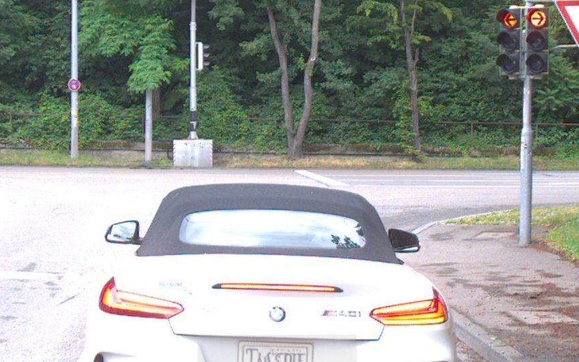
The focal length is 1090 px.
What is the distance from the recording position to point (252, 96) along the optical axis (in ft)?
147

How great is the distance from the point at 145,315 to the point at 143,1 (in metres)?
36.4

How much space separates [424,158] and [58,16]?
14890 mm

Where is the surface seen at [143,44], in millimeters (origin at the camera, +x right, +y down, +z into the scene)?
(-5463, -4877, 40382)

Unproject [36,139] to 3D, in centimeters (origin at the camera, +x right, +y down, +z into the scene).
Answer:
(-952, -149, 4048)

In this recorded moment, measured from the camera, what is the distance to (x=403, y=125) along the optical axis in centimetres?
4021

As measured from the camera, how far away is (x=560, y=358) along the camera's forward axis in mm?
7767

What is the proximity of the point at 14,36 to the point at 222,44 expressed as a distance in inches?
327

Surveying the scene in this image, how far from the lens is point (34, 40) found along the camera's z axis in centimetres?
4151

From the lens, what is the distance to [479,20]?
42301 mm

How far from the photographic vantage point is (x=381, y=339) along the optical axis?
15.9 ft

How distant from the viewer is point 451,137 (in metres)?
42.1

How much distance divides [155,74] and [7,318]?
30.1 meters

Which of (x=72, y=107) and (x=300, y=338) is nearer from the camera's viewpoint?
(x=300, y=338)

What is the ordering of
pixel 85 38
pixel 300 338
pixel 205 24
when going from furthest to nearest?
pixel 205 24 > pixel 85 38 > pixel 300 338

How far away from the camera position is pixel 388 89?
4129cm

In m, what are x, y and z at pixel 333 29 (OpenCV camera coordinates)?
(1.66, -5.56, 41.77)

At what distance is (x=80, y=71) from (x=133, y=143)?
12.3ft

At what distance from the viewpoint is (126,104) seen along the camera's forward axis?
4303 centimetres

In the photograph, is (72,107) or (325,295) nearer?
(325,295)

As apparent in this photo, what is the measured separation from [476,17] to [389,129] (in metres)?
8.54

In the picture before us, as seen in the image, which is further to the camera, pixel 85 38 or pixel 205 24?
pixel 205 24

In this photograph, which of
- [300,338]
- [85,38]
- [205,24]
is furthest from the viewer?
[205,24]
